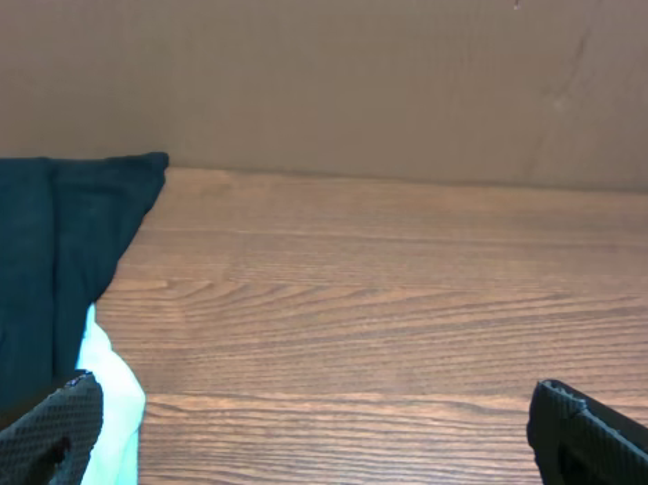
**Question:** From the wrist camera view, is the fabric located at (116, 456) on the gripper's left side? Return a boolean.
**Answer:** true

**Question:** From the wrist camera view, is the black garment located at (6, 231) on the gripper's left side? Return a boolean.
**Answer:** true

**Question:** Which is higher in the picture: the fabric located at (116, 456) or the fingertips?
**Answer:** the fingertips

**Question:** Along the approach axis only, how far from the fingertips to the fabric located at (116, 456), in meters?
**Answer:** about 0.097 m

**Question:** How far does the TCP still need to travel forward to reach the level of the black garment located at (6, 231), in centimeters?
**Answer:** about 28.5 cm

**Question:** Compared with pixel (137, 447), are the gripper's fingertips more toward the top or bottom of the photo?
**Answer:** top

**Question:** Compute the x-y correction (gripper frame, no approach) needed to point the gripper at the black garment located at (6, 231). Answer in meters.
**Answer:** left by 0.278 m; down by 0.097 m

